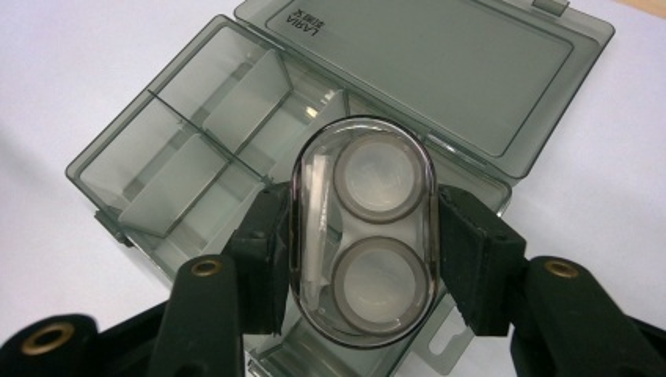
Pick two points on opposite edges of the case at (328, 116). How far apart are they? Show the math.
True size ~ 30.7 cm
Edges: (69, 166), (590, 66)
Size in pixels = sqrt((590 - 69)**2 + (166 - 66)**2) = 531 px
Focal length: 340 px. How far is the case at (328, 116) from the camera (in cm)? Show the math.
Depth = focal length * true size / size in pixels = 340 * 30.7 / 531 = 19.7 cm
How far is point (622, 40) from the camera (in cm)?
21.5
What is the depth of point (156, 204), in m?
0.19
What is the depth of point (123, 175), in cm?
21.5
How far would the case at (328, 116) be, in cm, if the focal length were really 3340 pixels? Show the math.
Depth = focal length * true size / size in pixels = 3340 * 30.7 / 531 = 193.1 cm
